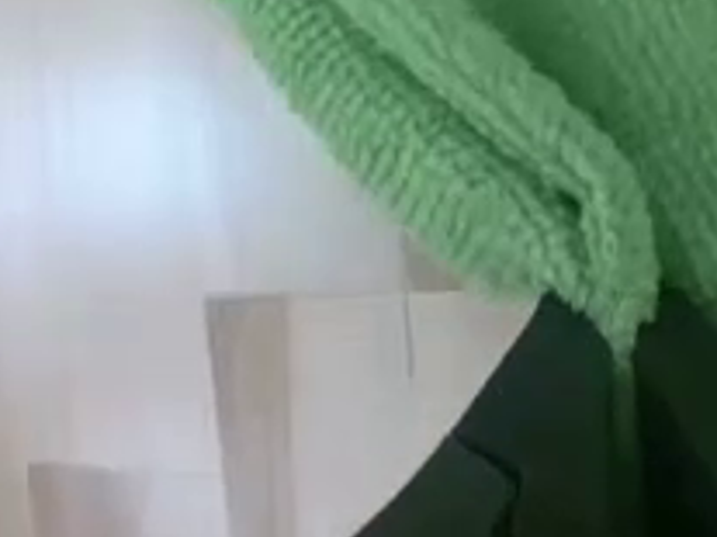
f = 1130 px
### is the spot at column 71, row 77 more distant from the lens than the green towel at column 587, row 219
Yes

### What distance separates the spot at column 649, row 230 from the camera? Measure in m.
0.107

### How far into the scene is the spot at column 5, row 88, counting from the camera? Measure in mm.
189

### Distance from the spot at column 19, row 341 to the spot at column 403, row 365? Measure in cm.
7.6

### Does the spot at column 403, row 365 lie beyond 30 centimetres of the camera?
No

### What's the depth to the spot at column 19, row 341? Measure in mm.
194

